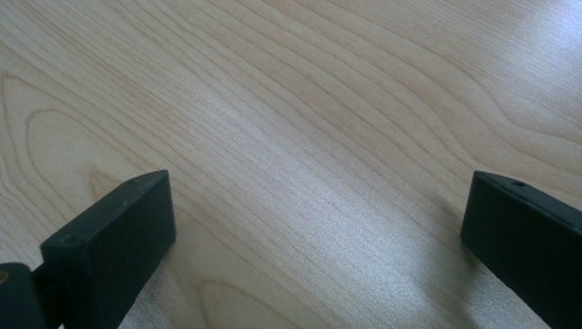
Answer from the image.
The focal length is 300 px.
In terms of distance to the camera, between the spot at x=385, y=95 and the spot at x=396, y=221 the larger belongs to the spot at x=385, y=95.
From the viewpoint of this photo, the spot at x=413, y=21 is 14.3 cm away.
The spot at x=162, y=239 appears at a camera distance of 8.0 cm.
